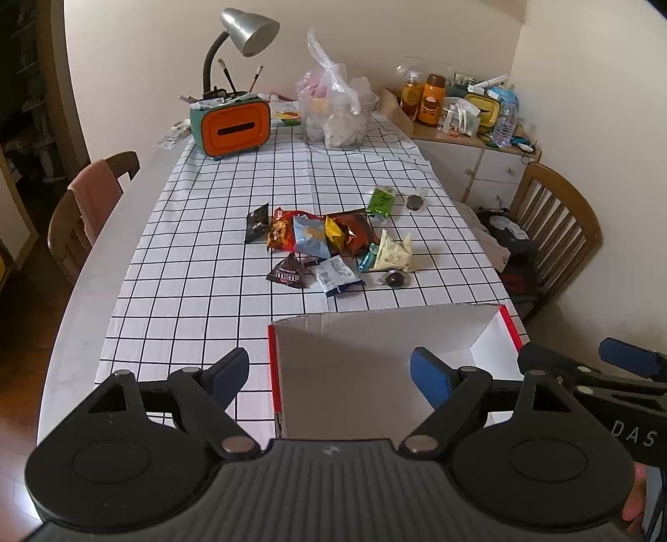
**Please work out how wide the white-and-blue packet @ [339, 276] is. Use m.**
0.056

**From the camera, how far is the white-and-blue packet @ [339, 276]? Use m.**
0.478

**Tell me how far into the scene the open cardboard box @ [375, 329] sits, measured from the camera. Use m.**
0.347

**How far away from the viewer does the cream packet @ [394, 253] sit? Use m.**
0.488

